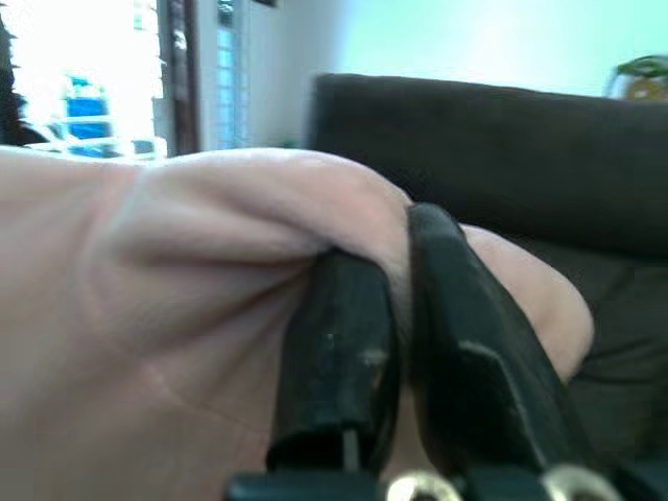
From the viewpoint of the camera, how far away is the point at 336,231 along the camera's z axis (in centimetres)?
7.0

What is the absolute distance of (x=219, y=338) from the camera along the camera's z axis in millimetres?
80

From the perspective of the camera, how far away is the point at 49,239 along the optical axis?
9.8 centimetres

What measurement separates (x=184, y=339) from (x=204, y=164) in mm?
35

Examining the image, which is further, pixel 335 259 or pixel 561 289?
pixel 561 289

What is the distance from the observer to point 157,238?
0.259ft

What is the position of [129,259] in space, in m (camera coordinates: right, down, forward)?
(-0.039, 0.004, 0.081)

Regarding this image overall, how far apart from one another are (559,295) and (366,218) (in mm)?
52

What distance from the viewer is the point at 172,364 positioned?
8.0 centimetres

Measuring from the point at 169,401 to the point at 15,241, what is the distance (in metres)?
0.06

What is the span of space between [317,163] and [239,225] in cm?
1.8

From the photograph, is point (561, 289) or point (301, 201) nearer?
point (301, 201)

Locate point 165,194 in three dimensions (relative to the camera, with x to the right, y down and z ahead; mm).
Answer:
(-34, -9, 84)

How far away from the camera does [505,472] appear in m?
0.06

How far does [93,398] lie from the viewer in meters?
0.08

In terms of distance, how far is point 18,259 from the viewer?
0.316ft

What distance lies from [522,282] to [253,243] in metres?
0.05

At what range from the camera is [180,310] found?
0.256 feet

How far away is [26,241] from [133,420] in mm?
52

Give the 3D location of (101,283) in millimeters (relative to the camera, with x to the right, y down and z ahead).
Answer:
(-46, 8, 82)
